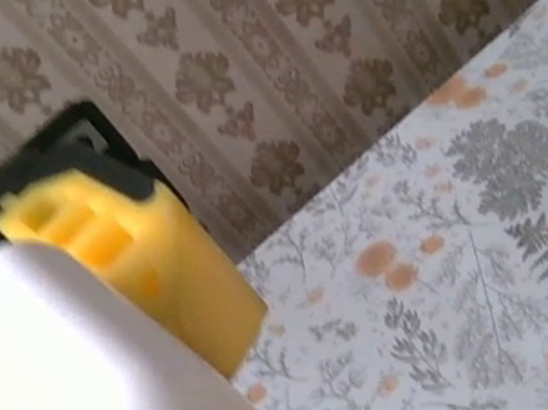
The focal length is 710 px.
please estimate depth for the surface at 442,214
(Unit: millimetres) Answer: 638 millimeters
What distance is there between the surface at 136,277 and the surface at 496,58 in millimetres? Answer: 695 millimeters
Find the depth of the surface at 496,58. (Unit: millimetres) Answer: 745 millimeters
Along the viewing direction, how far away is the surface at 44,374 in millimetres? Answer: 84 millimeters
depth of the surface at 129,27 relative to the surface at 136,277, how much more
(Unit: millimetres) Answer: 592 millimeters
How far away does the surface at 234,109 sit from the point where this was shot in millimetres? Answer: 783 millimeters
